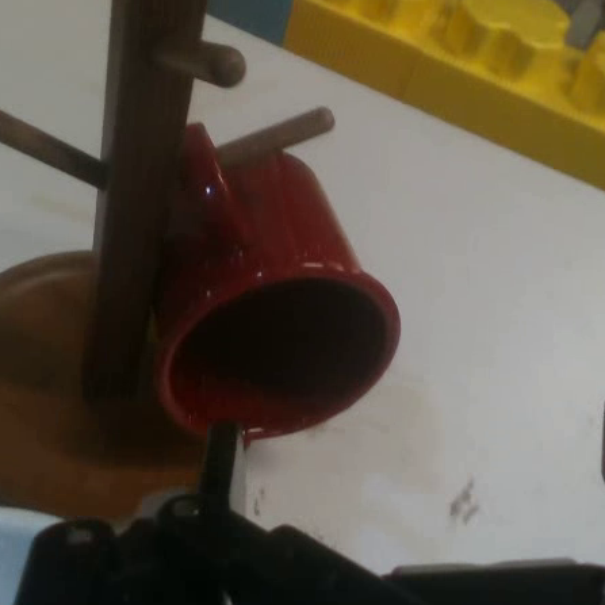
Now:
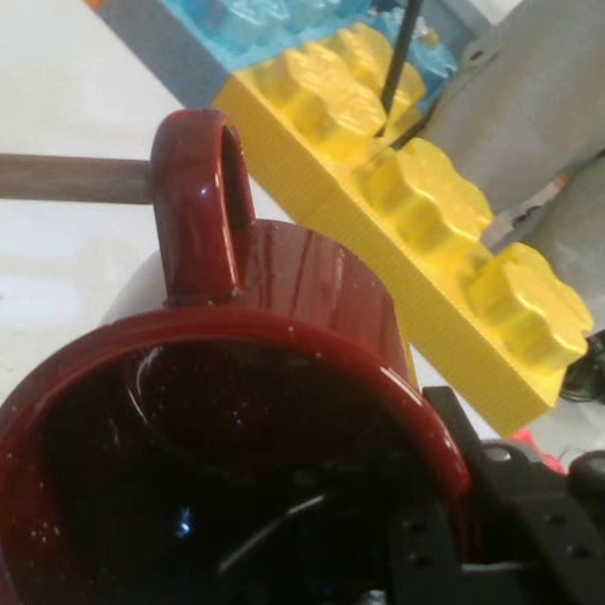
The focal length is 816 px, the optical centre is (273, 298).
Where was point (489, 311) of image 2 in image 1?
[596, 105]
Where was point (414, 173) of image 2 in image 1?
[483, 10]
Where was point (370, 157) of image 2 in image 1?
[439, 13]
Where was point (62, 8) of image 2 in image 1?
hidden
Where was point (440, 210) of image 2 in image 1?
[518, 33]
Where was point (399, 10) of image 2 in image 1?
out of view
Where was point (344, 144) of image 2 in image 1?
[412, 12]
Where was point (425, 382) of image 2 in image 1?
[553, 184]
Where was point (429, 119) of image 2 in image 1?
out of view
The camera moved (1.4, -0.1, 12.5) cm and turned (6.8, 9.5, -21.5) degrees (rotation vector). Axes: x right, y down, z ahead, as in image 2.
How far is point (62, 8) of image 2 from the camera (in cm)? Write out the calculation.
Match in image 1: hidden, so can't triangulate
Estimated depth ≈ 50.7 cm
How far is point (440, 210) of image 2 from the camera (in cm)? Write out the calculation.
Match in image 1: (518, 33)
Lens distortion: small
With the camera's turn undone = (518, 33) rotated by (-6.8, -9.5, 21.5) degrees = (432, 219)
Shift in y = 219 − 210 = 9 px, too small to triangulate
Estimated depth ≈ 78.4 cm
